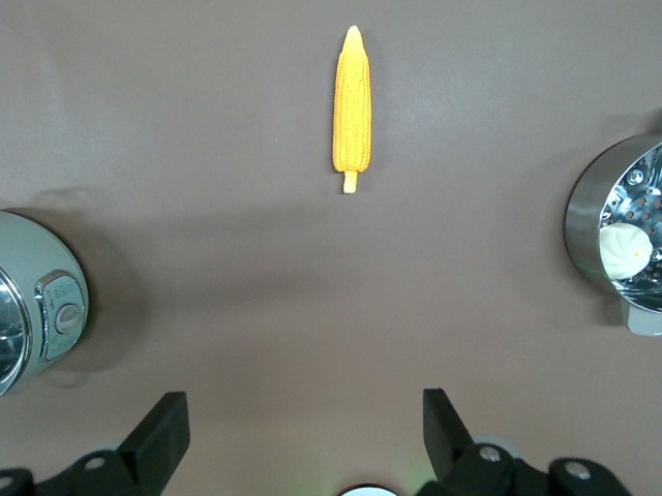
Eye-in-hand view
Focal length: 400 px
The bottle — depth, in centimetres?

I don't see any bottle in this image.

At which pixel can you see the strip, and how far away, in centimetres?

I don't see the strip anywhere in the frame.

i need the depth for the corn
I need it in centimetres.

50.3 centimetres

